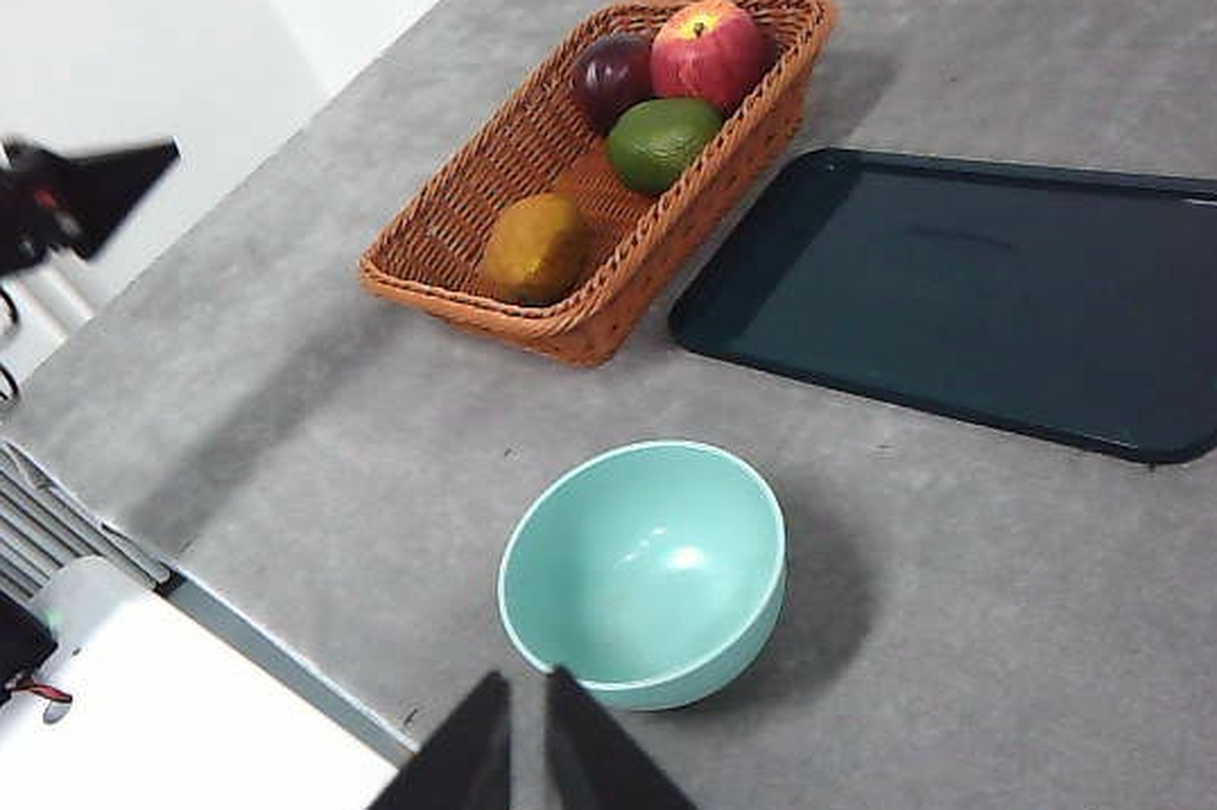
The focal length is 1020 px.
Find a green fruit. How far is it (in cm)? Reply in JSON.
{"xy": [657, 134], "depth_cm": 59.6}
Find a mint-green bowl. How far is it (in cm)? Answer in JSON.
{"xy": [643, 573], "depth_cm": 46.7}
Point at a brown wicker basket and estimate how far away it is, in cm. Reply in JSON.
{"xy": [537, 145], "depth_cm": 68.9}
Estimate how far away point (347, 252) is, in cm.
77.3
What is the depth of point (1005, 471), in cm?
43.0
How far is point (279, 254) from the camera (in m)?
0.814
